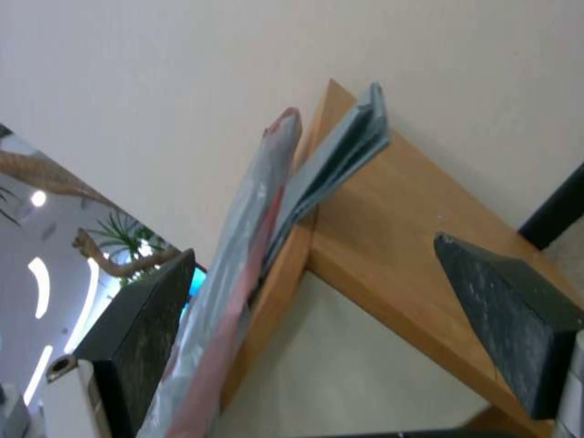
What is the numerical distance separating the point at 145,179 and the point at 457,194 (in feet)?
1.941

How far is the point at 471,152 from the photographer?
51.3 cm

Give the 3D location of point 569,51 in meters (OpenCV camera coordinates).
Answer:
(0.414, -0.188, 0.441)

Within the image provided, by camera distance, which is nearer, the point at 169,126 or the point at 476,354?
the point at 476,354

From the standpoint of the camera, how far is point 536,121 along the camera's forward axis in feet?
1.581

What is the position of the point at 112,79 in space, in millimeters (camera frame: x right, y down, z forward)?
(-341, -199, 556)

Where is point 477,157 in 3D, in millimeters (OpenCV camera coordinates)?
(323, -82, 514)

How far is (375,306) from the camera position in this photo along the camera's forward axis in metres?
0.196

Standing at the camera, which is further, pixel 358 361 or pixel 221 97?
pixel 221 97

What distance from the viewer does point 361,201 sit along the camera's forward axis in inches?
10.19

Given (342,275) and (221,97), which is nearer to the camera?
(342,275)

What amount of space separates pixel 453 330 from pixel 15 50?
2.622ft

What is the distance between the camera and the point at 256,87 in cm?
52.1

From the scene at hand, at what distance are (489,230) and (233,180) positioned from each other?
43.9 centimetres

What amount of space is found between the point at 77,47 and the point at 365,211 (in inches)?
23.38

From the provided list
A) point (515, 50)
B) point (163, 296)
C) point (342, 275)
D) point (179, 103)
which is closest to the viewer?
point (163, 296)

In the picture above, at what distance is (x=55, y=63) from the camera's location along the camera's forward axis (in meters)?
0.564

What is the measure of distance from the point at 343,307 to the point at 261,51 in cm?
40.1

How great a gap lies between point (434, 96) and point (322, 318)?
405 mm

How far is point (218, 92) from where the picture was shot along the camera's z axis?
0.534 meters

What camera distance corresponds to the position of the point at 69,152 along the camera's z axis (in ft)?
2.086

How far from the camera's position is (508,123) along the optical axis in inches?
19.23

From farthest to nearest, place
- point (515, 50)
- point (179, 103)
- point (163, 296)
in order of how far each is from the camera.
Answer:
point (179, 103)
point (515, 50)
point (163, 296)
